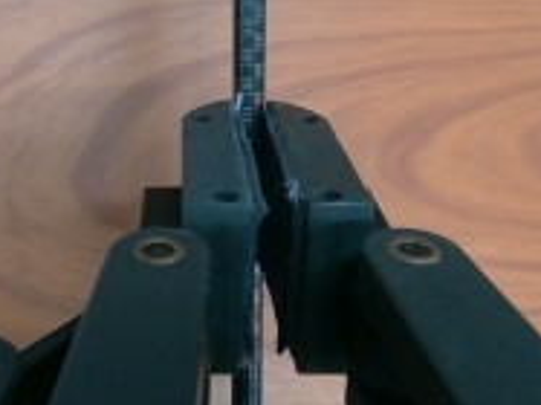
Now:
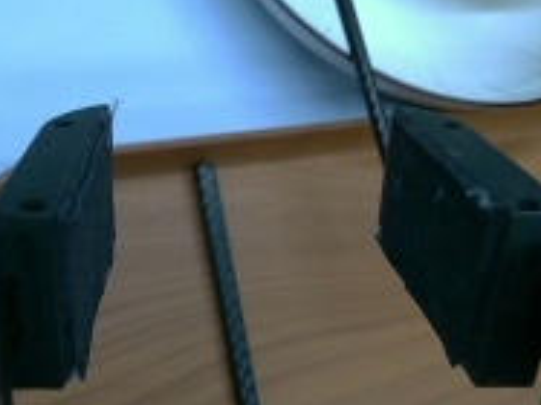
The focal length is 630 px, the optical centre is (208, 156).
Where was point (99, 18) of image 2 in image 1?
out of view
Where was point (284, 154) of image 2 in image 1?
out of view
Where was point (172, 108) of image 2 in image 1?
out of view
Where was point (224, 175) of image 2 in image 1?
out of view
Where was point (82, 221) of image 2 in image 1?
on the gripper
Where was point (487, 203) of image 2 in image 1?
on the gripper
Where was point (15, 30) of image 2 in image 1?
out of view
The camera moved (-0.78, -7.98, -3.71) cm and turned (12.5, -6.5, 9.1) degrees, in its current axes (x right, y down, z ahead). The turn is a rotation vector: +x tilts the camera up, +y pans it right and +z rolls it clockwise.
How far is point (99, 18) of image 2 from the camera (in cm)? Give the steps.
In image 1: out of view, so can't triangulate
Estimated depth ≈ 21.8 cm
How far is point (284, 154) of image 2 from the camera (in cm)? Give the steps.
In image 1: out of view, so can't triangulate
Estimated depth ≈ 20.8 cm
